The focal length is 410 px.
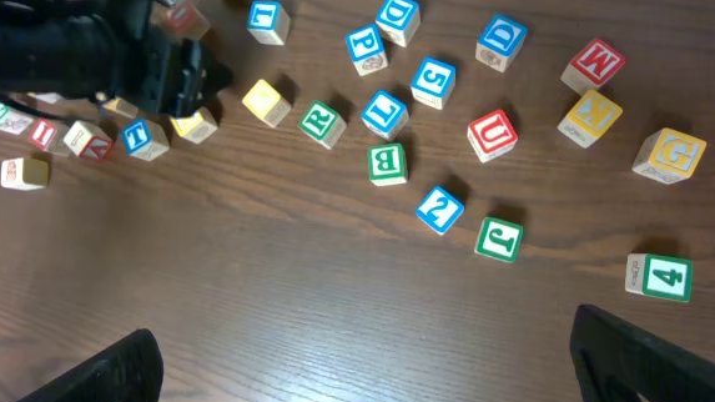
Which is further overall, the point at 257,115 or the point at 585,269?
the point at 257,115

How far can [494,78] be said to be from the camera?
36.8 cm

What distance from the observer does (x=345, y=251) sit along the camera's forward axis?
0.378 m

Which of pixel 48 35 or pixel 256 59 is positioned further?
pixel 256 59

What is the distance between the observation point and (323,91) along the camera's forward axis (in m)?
0.404

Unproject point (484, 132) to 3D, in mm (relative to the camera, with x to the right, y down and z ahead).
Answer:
(105, -56, 334)

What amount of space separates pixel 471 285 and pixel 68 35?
36.1 centimetres

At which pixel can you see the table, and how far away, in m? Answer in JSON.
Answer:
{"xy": [362, 342], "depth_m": 0.364}

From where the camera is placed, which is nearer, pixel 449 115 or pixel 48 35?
pixel 48 35

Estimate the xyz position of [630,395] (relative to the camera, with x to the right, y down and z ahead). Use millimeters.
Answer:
(55, 39, 81)

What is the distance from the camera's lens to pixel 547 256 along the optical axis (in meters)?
0.339

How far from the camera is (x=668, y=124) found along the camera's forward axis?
1.090 ft

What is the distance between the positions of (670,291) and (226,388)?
1.255ft

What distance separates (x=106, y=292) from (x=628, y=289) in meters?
0.499

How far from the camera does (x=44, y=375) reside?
1.431 feet

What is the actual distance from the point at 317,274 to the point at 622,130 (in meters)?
0.292

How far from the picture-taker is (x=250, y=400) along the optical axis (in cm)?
38.1

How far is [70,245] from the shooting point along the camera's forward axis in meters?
0.450
